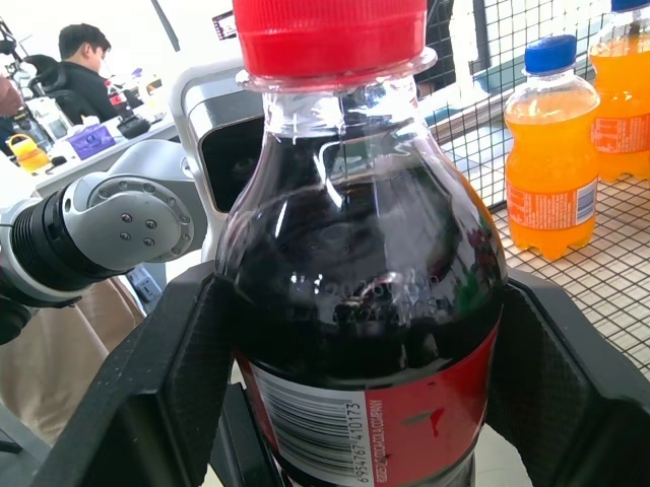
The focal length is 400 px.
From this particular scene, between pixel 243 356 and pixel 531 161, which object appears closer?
pixel 243 356

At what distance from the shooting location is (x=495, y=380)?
0.267ft

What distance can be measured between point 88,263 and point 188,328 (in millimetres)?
188

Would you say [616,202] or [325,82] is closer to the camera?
[325,82]

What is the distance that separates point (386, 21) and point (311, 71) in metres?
0.013

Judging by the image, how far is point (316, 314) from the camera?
0.066 metres

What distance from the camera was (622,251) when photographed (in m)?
0.301

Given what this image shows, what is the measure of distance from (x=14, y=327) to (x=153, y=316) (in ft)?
0.808

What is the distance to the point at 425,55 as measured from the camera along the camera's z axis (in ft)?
0.218

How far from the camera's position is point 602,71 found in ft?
1.112

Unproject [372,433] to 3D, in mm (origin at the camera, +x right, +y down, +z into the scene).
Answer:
(9, 33, 69)

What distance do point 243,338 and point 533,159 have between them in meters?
0.277

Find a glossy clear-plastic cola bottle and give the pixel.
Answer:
(364, 294)

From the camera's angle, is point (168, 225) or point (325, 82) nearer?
point (325, 82)

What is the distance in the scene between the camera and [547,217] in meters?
0.300

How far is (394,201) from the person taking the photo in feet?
0.227

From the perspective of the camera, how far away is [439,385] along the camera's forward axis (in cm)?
6.6

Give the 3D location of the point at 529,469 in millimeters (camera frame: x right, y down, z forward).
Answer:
(38, 41, 72)
